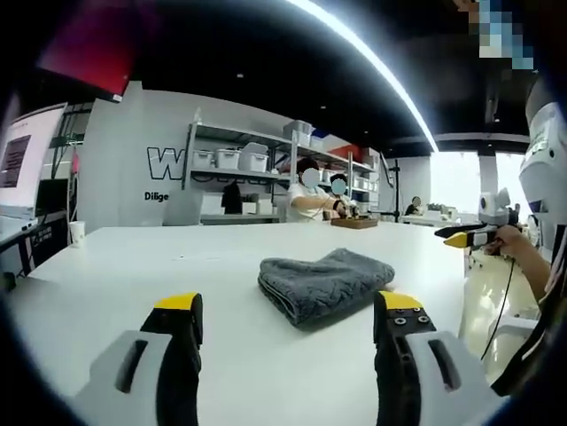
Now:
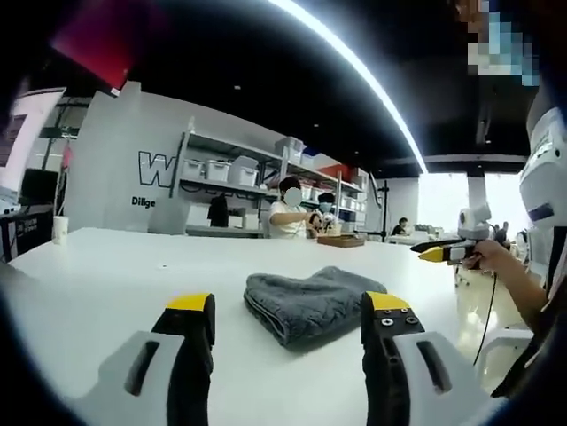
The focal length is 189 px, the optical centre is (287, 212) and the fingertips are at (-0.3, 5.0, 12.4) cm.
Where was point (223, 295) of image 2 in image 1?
[238, 279]
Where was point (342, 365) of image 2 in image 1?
[350, 345]
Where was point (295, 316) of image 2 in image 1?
[304, 297]
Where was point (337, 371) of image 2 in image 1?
[345, 351]
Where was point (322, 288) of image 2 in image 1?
[330, 270]
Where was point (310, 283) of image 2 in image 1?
[320, 265]
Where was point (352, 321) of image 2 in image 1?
[359, 302]
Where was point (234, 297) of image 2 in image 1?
[248, 281]
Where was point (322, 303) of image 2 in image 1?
[330, 285]
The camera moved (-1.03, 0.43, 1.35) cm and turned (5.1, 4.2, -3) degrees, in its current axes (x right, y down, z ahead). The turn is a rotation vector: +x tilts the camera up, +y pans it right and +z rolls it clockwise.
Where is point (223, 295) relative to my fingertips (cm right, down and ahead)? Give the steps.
Same point in image 1: (238, 279)
Lens distortion: too large to triangulate
Estimated depth ≈ 33.4 cm
Right of the camera ≈ -12.6 cm
Down from the camera ≈ 16.3 cm
From the fingertips = (right, down, depth) - fingertips = (-12.6, 16.3, 33.4) - (-0.3, 5.0, 12.4) = (-12.3, 11.3, 21.0) cm
Between the fingers? no
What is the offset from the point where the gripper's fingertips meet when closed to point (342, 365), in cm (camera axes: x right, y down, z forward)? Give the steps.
Same point in image 1: (350, 345)
Lens distortion: too large to triangulate
Estimated depth ≈ 15.9 cm
Right of the camera ≈ 6.4 cm
Down from the camera ≈ 17.7 cm
From the fingertips = (right, down, depth) - fingertips = (6.4, 17.7, 15.9) - (-0.3, 5.0, 12.4) = (6.7, 12.7, 3.5) cm
Between the fingers? no
